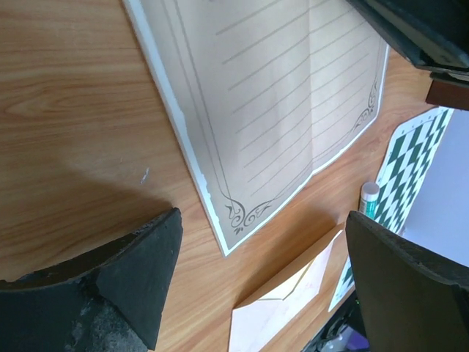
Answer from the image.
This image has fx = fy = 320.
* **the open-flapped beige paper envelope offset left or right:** 1 mm to the right
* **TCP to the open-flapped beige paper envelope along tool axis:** 10 mm
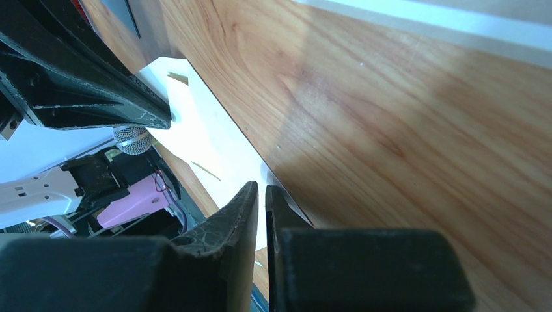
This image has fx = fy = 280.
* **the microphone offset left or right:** 186 mm to the left
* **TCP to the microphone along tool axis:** 177 mm
